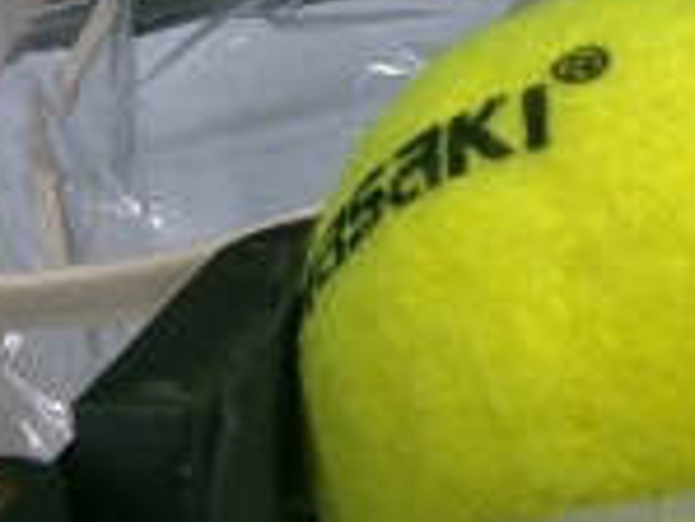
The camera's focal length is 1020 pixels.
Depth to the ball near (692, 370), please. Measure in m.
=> The camera is 0.060 metres from the ball near (692, 370).
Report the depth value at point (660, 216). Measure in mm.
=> 63 millimetres or so.
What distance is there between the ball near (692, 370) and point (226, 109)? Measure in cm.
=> That's roughly 38.3 centimetres.
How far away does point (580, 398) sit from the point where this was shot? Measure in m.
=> 0.062 metres.
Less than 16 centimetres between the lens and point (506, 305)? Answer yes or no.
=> Yes.
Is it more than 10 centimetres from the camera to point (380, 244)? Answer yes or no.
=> No.
